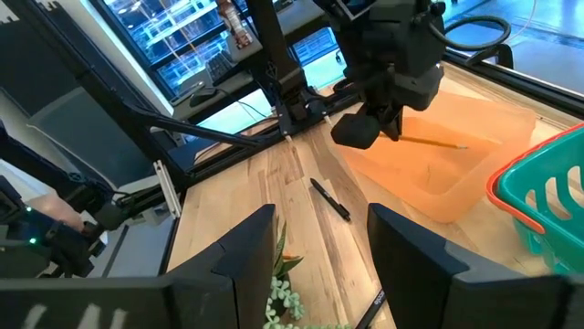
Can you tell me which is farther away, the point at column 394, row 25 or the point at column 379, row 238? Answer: It's the point at column 394, row 25.
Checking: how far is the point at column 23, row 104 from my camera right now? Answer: 229.1 centimetres from the camera.
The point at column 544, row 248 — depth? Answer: Estimated at 28.5 centimetres.
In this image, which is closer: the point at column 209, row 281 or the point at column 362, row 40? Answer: Looks like the point at column 209, row 281.
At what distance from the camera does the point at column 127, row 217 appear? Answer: Its depth is about 81.7 centimetres.
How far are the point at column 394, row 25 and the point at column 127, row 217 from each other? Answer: They're about 81.8 centimetres apart.
